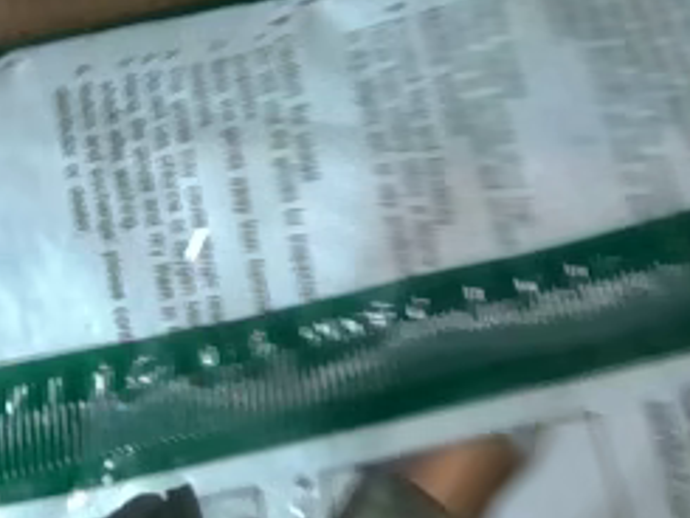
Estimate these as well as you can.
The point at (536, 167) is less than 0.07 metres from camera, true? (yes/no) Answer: No
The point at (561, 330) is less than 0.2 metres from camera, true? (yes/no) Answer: Yes
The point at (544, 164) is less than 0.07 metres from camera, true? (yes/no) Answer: No
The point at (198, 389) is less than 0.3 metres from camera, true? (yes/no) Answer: Yes
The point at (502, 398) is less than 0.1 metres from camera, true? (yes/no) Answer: No
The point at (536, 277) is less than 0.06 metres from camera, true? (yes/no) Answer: No
